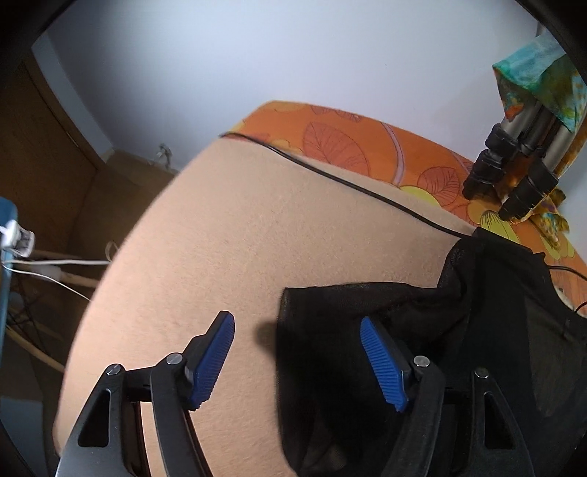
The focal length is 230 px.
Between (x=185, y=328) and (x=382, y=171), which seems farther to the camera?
(x=382, y=171)

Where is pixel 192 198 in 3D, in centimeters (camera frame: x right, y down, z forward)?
(-8.5, -4.5, 17.2)

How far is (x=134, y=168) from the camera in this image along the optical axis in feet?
2.530

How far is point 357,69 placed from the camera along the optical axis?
18.3 centimetres

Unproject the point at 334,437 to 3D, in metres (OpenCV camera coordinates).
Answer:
(0.022, 0.104, 0.095)

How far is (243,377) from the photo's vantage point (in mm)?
122

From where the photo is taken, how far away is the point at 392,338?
0.084 meters

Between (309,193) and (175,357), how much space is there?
0.143 m

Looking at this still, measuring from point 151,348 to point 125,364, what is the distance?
0.031 m

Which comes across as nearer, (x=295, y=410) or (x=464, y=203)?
(x=295, y=410)

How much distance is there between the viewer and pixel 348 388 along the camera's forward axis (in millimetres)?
108

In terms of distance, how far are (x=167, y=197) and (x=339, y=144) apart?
6.79 inches

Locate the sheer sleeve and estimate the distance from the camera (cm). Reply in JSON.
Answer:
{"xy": [330, 316], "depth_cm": 12.9}

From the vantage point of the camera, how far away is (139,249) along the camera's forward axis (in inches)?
5.99

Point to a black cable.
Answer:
(323, 173)

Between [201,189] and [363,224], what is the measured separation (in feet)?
0.438

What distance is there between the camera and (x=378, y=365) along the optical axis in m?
0.081

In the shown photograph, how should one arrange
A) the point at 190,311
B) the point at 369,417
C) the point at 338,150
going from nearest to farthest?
the point at 369,417 < the point at 190,311 < the point at 338,150

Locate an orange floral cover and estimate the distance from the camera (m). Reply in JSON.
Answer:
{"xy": [349, 147], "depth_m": 0.205}

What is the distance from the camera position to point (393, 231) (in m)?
0.151
